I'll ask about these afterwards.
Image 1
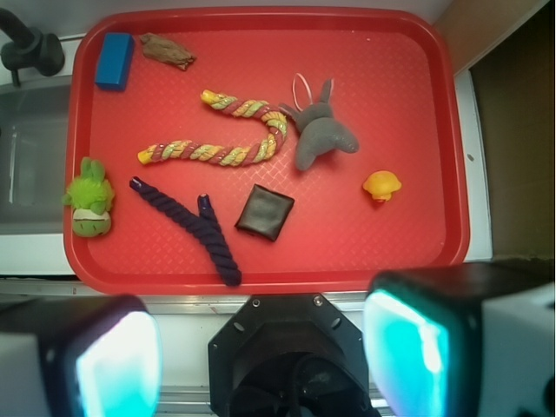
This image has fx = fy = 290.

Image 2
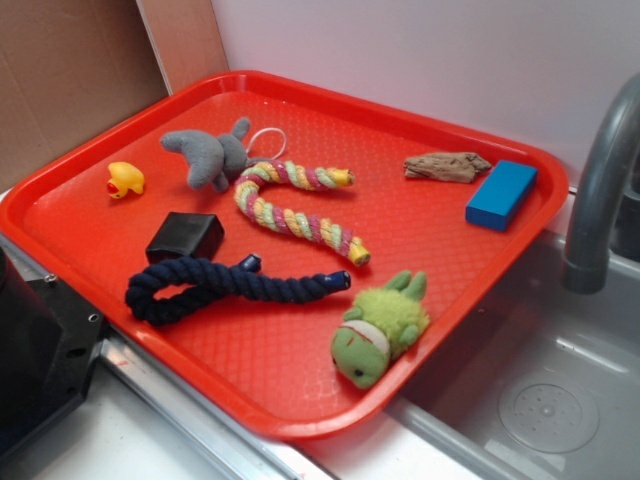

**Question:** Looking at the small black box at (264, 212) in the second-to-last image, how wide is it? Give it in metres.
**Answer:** ~0.043 m

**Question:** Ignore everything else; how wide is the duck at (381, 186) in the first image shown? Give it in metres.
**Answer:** ~0.034 m

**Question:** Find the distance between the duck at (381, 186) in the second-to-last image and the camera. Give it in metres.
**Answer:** ~0.295 m

